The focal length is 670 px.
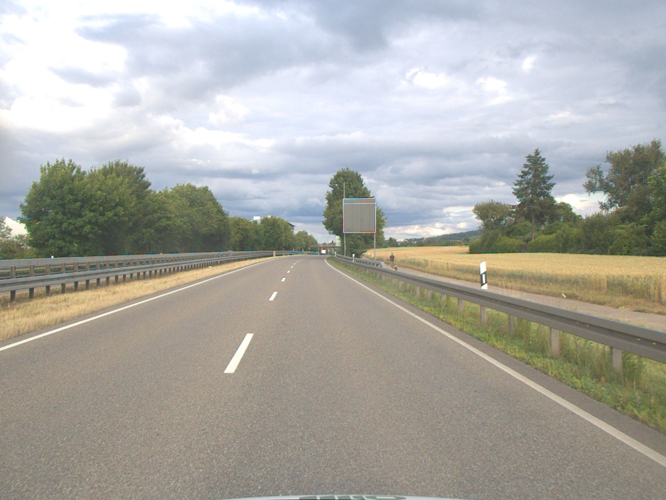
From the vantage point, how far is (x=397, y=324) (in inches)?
538

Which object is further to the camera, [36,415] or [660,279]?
[660,279]

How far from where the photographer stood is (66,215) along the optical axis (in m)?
62.8

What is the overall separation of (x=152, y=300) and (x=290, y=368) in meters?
11.4

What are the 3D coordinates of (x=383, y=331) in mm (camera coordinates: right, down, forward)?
(935, 1431, 12368)

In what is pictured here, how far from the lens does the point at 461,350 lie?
1015 cm

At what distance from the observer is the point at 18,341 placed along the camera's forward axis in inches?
414

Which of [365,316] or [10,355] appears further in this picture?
[365,316]

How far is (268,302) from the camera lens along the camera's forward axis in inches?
746

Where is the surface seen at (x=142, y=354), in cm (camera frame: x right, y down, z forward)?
(-269, 140, 944)

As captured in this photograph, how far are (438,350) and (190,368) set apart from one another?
12.6ft

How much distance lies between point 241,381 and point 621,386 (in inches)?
168

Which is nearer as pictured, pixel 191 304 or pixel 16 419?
pixel 16 419

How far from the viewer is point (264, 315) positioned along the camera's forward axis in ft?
49.9

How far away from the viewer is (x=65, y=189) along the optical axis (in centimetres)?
6016

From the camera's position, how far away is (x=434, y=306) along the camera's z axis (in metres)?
17.3

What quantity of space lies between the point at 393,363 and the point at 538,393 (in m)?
2.31

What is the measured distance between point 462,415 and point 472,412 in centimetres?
19

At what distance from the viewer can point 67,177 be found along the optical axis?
202 feet

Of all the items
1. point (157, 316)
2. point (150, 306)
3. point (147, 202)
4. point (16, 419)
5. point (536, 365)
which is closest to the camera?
point (16, 419)

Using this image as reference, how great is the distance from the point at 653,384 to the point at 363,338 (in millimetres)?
4646

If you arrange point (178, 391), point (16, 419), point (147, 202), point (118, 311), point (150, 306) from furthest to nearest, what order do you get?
point (147, 202), point (150, 306), point (118, 311), point (178, 391), point (16, 419)

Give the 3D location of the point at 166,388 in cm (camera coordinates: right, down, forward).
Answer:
(-179, 142, 719)
